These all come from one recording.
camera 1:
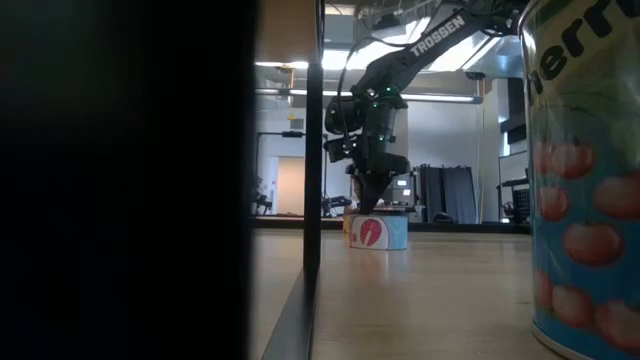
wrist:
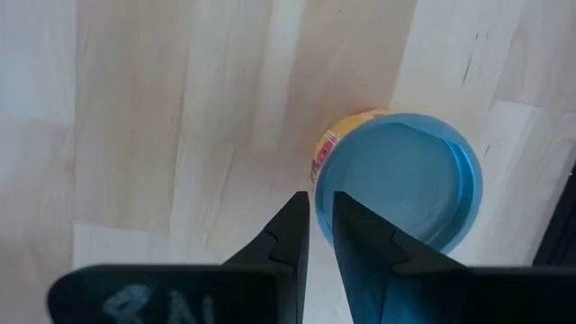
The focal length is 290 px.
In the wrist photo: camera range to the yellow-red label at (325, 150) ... 12.4 centimeters.
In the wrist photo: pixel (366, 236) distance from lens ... 7.2 centimeters.
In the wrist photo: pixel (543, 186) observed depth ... 14.3 centimeters.
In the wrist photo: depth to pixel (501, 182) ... 14.2 centimeters.
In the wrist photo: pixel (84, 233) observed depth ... 14.3 centimeters.
